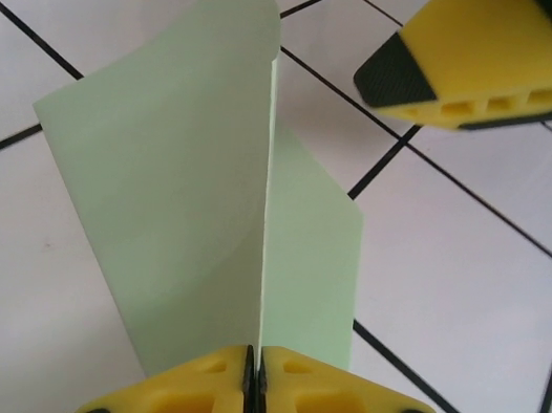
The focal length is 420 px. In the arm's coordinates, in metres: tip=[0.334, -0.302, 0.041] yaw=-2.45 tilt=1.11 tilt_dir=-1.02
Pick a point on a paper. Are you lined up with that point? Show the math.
Paper: pixel (160, 138)
Going straight down, the gripper lands at: (226, 396)
Offset right in the image ≈ -0.031 m
Offset up in the image ≈ 0.093 m
Image right, in the arm's axes = (cos(yaw), sin(yaw)) = (cos(-2.45), sin(-2.45)) = (-0.770, -0.638)
Image up, in the arm's axes = (-sin(yaw), cos(yaw)) = (0.638, -0.770)
Move = offset right × image right + offset up × image up = -0.031 × (-0.770, -0.638) + 0.093 × (0.638, -0.770) = (0.083, -0.052) m
Goal = tip + move = (0.334, -0.302) + (0.083, -0.052) = (0.417, -0.354) m
Length of the move = √(0.083² + (-0.052)²) = 0.098 m
Lined up (within 0.02 m)? 0.098 ≥ 0.02, so no
